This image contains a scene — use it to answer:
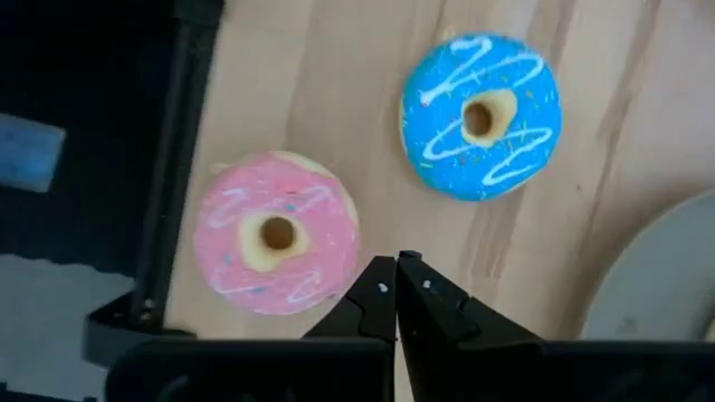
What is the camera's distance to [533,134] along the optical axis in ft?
0.58

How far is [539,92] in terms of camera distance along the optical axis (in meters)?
0.17

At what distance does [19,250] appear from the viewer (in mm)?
197

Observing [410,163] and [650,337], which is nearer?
[410,163]

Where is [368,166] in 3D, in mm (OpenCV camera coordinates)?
(4, -19, 196)

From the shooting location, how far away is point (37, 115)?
0.18 m

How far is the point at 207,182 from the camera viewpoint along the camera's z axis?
19.0 centimetres

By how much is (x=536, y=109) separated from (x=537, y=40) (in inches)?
1.85

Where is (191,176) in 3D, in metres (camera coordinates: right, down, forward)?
(-0.088, -0.014, 0.190)

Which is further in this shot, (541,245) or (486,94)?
(541,245)

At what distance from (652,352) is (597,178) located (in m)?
0.20

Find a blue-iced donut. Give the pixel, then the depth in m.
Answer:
[480, 115], 0.184 m

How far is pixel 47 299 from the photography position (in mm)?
200

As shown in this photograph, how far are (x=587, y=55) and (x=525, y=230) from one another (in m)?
0.10

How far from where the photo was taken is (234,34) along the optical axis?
18.0cm

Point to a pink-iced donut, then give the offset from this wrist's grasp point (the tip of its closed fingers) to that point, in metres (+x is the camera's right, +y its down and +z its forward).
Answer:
(277, 233), offset (-0.054, -0.003, 0.080)

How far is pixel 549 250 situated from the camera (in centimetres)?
21.2

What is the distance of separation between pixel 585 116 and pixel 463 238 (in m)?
0.10

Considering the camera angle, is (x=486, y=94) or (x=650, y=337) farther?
(x=650, y=337)
